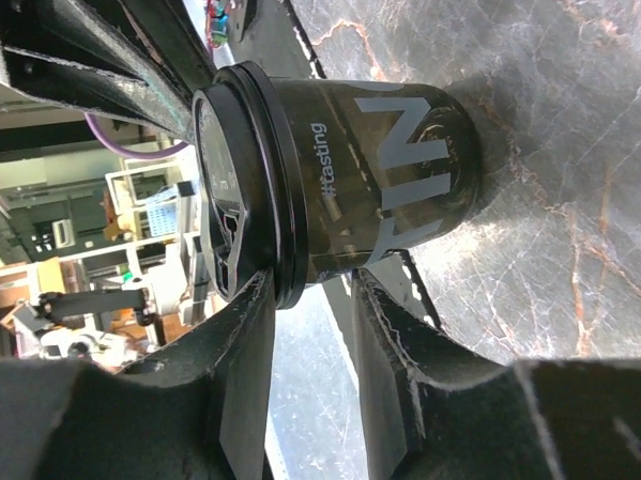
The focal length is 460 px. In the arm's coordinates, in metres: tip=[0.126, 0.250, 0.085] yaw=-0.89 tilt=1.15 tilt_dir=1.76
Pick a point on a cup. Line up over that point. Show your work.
Cup: at (341, 159)
Spot straight below the gripper: (318, 275)
Gap right in the image ≈ -0.006 m (measured parallel to the ground, though from here the point appears right of the landing spot)
Gap up in the image ≈ 0.036 m
Image right, in the arm's axes = (cos(yaw), sin(yaw)) = (cos(-0.89), sin(-0.89)) = (0.629, -0.777)
Image up, in the arm's axes = (-sin(yaw), cos(yaw)) = (0.777, 0.629)
Move = gap right * image right + gap up * image up = -0.006 * (0.629, -0.777) + 0.036 * (0.777, 0.629) = (0.024, 0.027) m
Goal = tip + move = (0.126, 0.250) + (0.024, 0.027) = (0.150, 0.277) m
Distance to move = sqrt(0.024^2 + 0.027^2) = 0.036 m
Lined up to begin with (within 0.02 m)? 0.036 >= 0.02, so no
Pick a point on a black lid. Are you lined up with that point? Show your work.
Black lid: at (237, 215)
Spot straight below the gripper: (318, 275)
Gap right in the image ≈ -0.010 m
Gap up in the image ≈ 0.022 m
Image right, in the arm's axes = (cos(yaw), sin(yaw)) = (cos(-0.89), sin(-0.89)) = (0.629, -0.777)
Image up, in the arm's axes = (-sin(yaw), cos(yaw)) = (0.777, 0.629)
Move = gap right * image right + gap up * image up = -0.010 * (0.629, -0.777) + 0.022 * (0.777, 0.629) = (0.011, 0.022) m
Goal = tip + move = (0.126, 0.250) + (0.011, 0.022) = (0.137, 0.272) m
Distance to move = sqrt(0.011^2 + 0.022^2) = 0.025 m
Lined up (within 0.02 m)? 0.025 >= 0.02, so no
